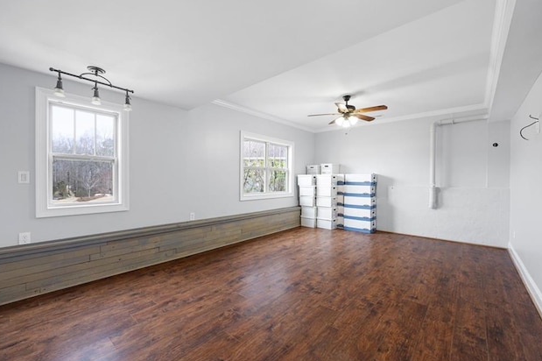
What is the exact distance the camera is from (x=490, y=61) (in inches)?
112

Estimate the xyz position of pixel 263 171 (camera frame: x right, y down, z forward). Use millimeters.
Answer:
(-181, -215, 5574)

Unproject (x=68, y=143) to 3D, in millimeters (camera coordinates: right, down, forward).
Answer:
(-2450, -452, 2938)

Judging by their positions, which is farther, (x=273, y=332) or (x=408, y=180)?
(x=408, y=180)

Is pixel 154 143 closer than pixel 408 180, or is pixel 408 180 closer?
pixel 154 143

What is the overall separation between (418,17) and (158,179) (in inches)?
141

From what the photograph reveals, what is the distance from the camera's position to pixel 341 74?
325 centimetres

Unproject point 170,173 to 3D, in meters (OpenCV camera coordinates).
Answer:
(-1.58, -0.12, 3.80)

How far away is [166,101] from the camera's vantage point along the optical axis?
3.56 meters

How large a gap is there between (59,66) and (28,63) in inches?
10.8

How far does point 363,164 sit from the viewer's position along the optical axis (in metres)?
6.12

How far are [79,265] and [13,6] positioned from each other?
257 centimetres

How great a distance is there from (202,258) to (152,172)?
1540 millimetres

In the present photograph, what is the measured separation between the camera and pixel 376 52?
268 cm

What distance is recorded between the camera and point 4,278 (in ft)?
8.05

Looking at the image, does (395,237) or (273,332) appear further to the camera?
(395,237)

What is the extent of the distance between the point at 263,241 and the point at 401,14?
4138 mm

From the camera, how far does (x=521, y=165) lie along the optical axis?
11.2 ft

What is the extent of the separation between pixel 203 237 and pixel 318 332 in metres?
2.72

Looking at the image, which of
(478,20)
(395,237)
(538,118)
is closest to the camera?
(478,20)

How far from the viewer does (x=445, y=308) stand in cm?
235

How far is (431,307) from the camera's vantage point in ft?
7.80

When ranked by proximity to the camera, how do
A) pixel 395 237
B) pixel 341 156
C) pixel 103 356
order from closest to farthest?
pixel 103 356, pixel 395 237, pixel 341 156
